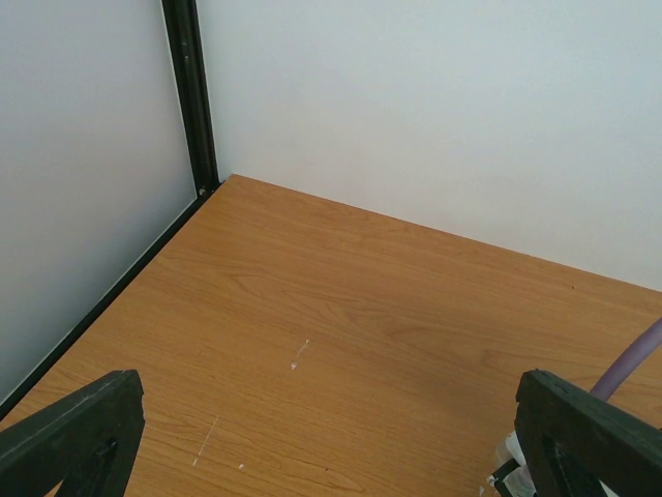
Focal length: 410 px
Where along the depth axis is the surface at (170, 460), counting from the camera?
34.8 centimeters
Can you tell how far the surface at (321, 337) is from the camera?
45.1 centimeters
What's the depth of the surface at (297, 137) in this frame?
57.6 centimeters
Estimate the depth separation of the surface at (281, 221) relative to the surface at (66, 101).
18.3 centimeters
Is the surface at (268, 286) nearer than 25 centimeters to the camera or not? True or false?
false
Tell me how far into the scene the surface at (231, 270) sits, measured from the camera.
51.0 centimeters
